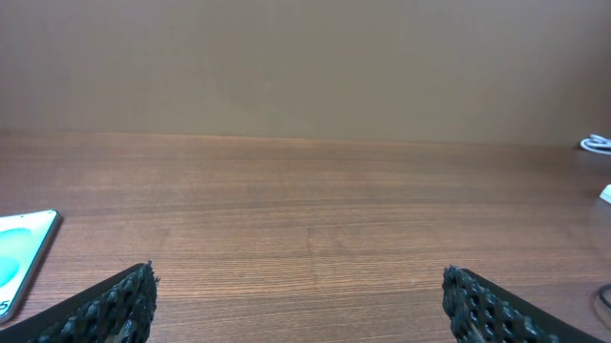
Input: For alignment with the phone, is a rightward move of the end effector required? Return JSON.
Output: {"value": false}
Input: would 30 centimetres of forward travel leave the gripper short of the phone
Return JSON.
Output: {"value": false}
